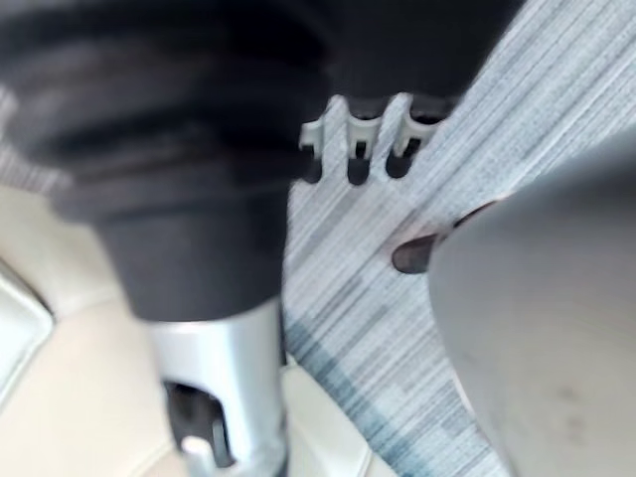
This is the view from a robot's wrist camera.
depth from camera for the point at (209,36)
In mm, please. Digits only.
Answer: 38
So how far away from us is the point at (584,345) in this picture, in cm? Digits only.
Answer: 7.7
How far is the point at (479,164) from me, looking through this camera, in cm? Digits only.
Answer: 50.8
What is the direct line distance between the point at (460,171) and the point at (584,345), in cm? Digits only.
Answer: 50.5
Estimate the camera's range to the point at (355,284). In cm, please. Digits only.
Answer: 56.1
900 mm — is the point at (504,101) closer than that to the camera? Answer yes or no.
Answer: Yes
